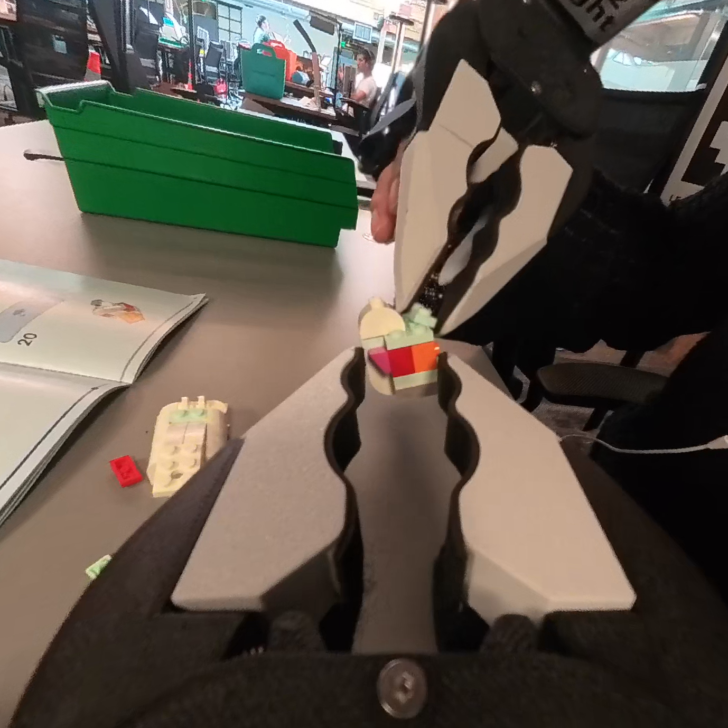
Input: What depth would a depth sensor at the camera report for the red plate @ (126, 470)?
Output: 20.0 cm
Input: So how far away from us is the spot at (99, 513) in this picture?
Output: 18.5 cm
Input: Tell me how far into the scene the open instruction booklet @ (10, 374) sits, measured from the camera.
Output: 23.9 cm
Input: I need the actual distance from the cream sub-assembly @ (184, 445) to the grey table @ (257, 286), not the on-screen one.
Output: 24.3 cm
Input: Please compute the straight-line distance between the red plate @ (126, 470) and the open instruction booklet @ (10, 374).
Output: 9.3 cm
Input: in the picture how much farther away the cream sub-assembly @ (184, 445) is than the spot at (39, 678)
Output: 13.3 cm
